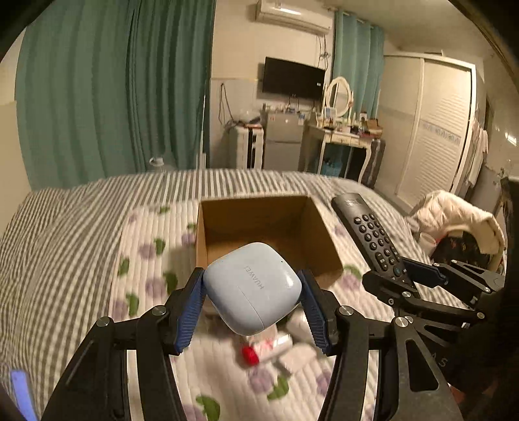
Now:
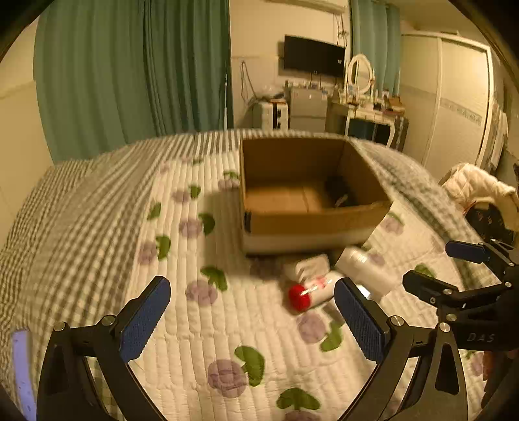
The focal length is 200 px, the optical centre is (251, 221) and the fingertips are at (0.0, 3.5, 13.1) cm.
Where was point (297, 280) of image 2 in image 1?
[249, 342]
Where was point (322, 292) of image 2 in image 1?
[271, 352]
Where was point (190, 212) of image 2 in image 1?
[155, 270]
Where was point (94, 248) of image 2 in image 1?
[74, 307]
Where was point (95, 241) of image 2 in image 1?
[73, 299]
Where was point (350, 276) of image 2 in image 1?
[298, 337]
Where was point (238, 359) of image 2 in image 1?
[199, 405]
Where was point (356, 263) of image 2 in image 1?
[304, 326]
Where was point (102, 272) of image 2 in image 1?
[83, 329]
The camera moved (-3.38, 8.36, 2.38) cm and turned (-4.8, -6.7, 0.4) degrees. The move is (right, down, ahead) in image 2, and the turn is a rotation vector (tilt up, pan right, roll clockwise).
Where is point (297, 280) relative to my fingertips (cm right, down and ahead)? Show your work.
Match in image 1: (249, 342)
Lens distortion: too large to triangulate
Estimated depth ≈ 25.3 cm
Right of the camera ≈ 6.1 cm
Down from the camera ≈ 8.0 cm
From the fingertips = (right, down, depth) - fingertips = (6.1, 8.0, 25.3) - (0.0, 3.5, 13.1) = (6.1, 4.5, 12.2) cm
If I closed now, would that point be between the fingertips? no
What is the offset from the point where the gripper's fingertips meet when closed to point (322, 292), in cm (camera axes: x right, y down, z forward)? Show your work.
Match in image 1: (271, 352)
Lens distortion: too large to triangulate
Estimated depth ≈ 24.0 cm
Right of the camera ≈ 9.3 cm
Down from the camera ≈ 9.4 cm
From the fingertips = (right, down, depth) - fingertips = (9.3, 9.4, 24.0) - (0.0, 3.5, 13.1) = (9.3, 5.9, 10.9) cm
If I closed now, would that point be between the fingertips? no
